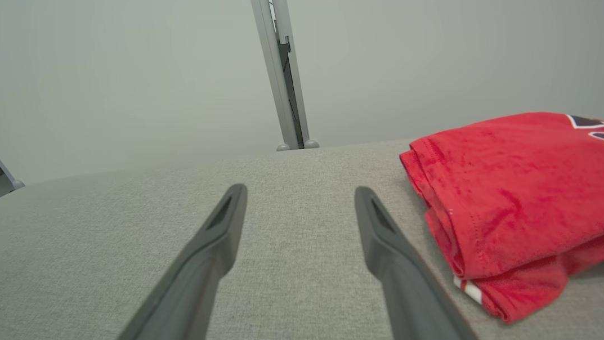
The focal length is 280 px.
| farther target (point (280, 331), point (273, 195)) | point (273, 195) |
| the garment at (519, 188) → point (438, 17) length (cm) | 53 |
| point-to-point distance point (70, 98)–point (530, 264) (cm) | 101 |
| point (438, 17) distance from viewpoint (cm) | 57 |
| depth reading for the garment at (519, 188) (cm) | 19 |
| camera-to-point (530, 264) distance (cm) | 17 |
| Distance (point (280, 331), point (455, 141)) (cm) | 22 |
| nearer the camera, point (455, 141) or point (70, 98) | point (455, 141) |
